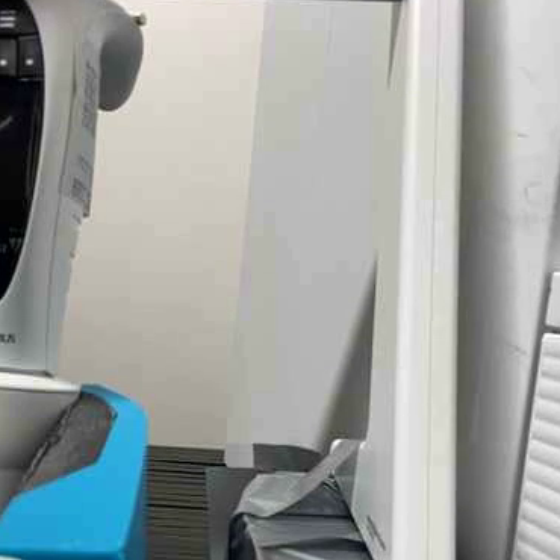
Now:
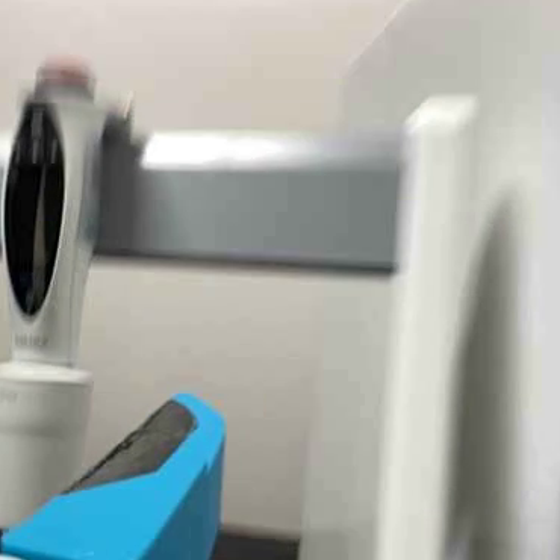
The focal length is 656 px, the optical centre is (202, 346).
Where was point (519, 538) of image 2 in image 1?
[513, 213]
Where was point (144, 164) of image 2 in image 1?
out of view
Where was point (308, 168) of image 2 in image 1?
out of view
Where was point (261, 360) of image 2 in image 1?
[160, 292]
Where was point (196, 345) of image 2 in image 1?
[94, 278]
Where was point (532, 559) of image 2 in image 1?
[527, 223]
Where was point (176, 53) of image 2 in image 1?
out of view
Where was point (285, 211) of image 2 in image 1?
out of view
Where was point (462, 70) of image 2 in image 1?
out of view
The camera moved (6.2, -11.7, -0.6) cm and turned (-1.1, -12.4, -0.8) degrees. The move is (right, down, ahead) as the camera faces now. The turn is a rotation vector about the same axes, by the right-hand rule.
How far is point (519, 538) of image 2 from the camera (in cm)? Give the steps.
Match in image 1: (513, 213)
Lens distortion: small
Without the rotation = (513, 213) rotated by (1.1, 12.4, 0.8) degrees = (715, 186)
Parallax in y = 186 − 538 = -352 px
Pixels from centre = 186 − 346 = -160 px
Depth = (focal length × move down − pixels from centre × move ahead) / parallax = (656 × (-11.7) − (-160) × (-0.6)) / (-352) = (-7675.2 − 96) / (-352) = -7771.2 / (-352) = 22.1 cm
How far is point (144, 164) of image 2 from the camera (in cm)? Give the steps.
Match in image 1: out of view, so can't triangulate
Depth ≈ 26.1 cm
